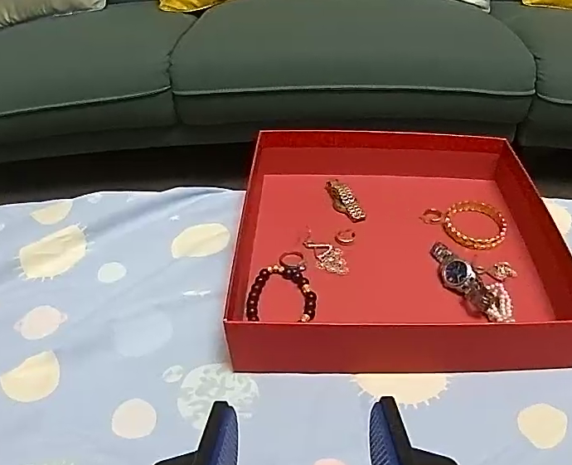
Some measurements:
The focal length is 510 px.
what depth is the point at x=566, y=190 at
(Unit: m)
Approx. 1.176 m.
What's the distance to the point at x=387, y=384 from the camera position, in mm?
Approx. 314 mm.
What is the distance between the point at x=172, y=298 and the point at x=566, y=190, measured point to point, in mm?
Approx. 1139 mm.
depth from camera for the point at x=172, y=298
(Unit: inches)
Approx. 15.1 in.
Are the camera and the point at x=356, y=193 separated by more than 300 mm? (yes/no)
Yes.
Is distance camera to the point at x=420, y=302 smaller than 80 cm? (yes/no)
Yes.
